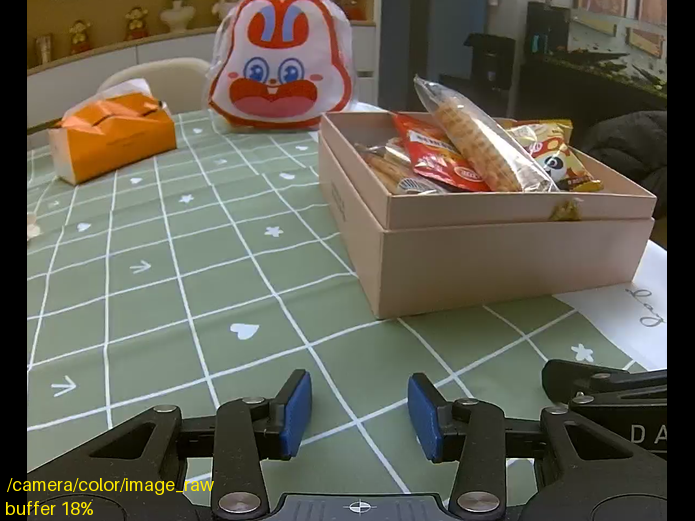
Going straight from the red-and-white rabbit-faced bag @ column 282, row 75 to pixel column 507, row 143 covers 360 mm.
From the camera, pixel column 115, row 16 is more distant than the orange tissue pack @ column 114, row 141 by 694 mm.
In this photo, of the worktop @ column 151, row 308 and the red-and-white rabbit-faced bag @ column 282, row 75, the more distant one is the red-and-white rabbit-faced bag.
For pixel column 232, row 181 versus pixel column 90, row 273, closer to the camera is pixel column 90, row 273.
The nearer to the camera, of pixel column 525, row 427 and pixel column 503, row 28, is pixel column 525, row 427.
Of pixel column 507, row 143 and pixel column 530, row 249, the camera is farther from pixel column 507, row 143.
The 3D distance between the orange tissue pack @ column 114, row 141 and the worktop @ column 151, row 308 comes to 309 mm.
